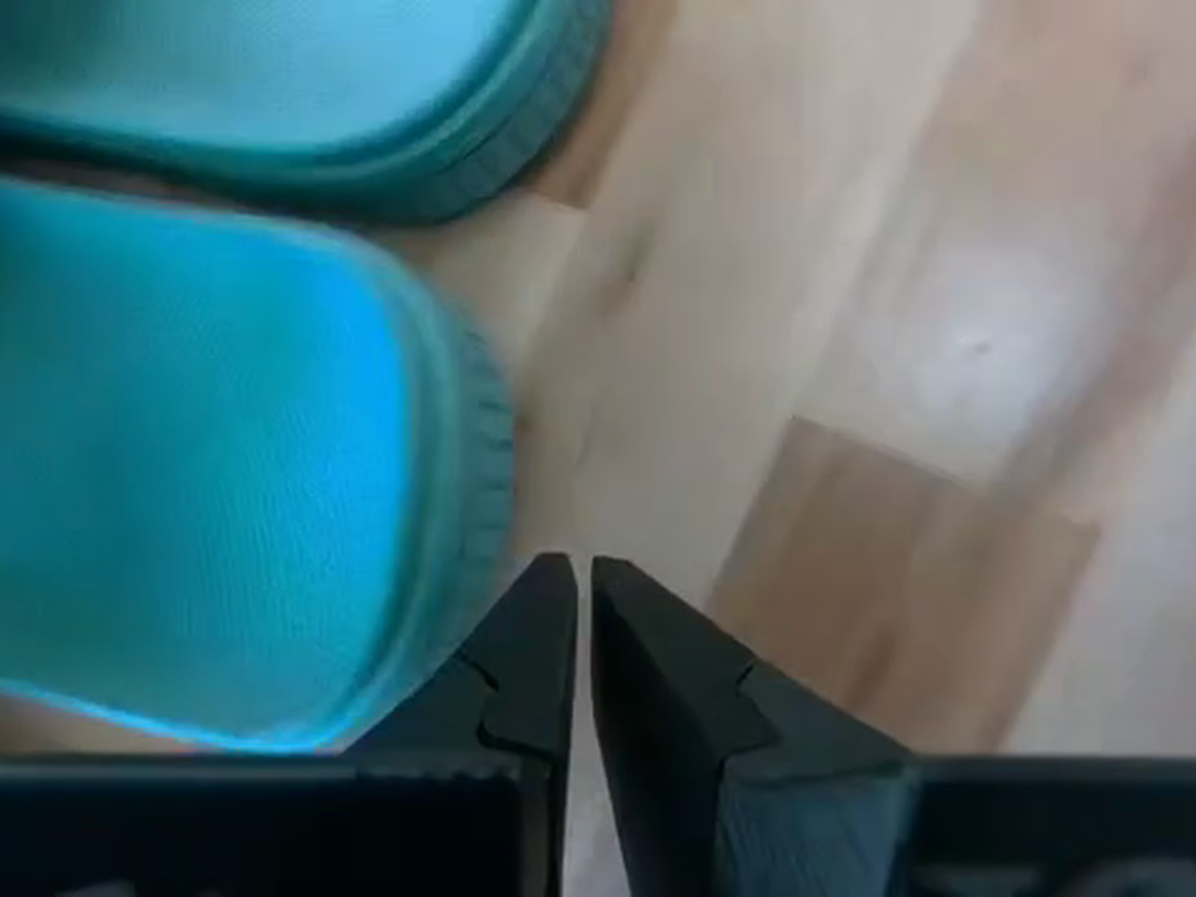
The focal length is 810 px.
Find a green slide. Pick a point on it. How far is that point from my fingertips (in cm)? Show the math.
Where the fingertips would meet: pixel (594, 597), depth ≈ 11.0 cm
Green slide: pixel (118, 432), depth ≈ 14.7 cm
Ahead = object depth − fingertip depth = 14.7 − 11.0 = 3.7 cm
Right of the fingertips ≈ -8.3 cm
Down from the fingertips ≈ -2.3 cm
Straight-line distance = √(ahead² + right² + down²) = √(3.7² + (-8.3)² + (-2.3)²) = 9.4 cm
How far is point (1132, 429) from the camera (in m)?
0.119
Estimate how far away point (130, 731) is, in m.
0.160
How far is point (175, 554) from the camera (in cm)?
14.1
